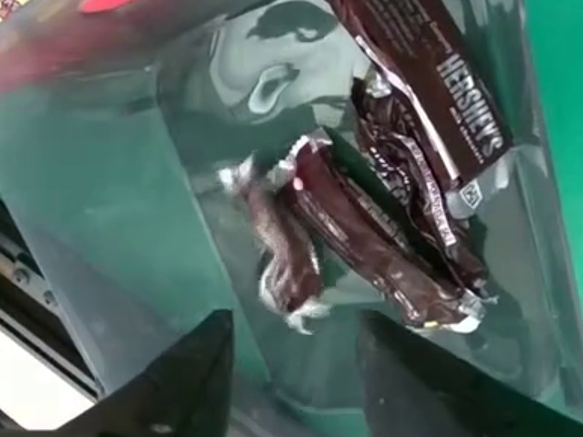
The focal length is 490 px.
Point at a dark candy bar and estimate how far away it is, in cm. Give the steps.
Location: (386, 3)
Edge pixels: (391, 85), (463, 41)
Size in the image = sqrt((463 - 391)^2 + (85 - 41)^2) = 84 px
Physical size ≈ 2.4 cm
Distance = focal length * physical size / size in the image = 490 * 2.4 / 84 = 14.0 cm
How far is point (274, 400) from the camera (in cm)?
24.2
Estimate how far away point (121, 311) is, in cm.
18.2
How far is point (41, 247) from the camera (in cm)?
15.3
